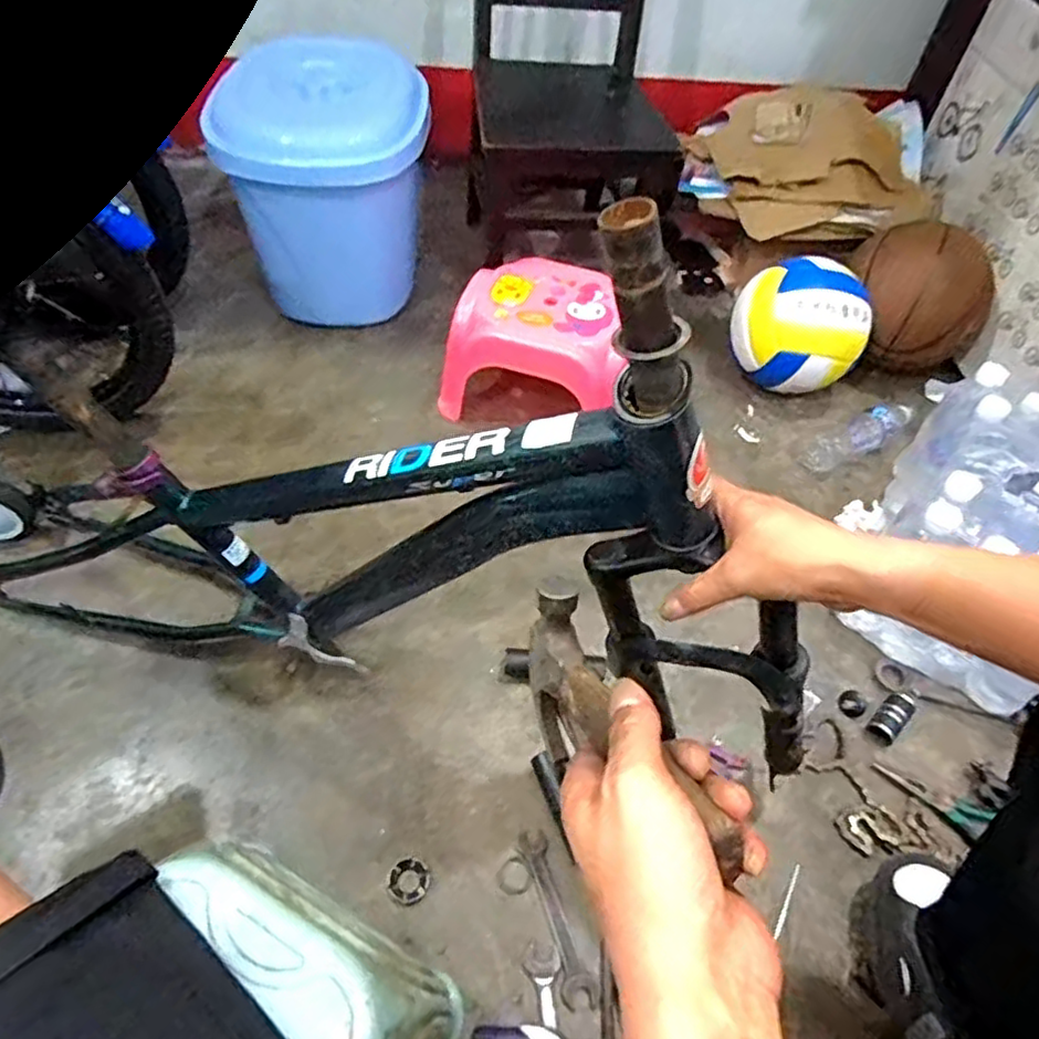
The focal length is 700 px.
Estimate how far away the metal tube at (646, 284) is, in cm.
35.9
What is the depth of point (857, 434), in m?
1.069
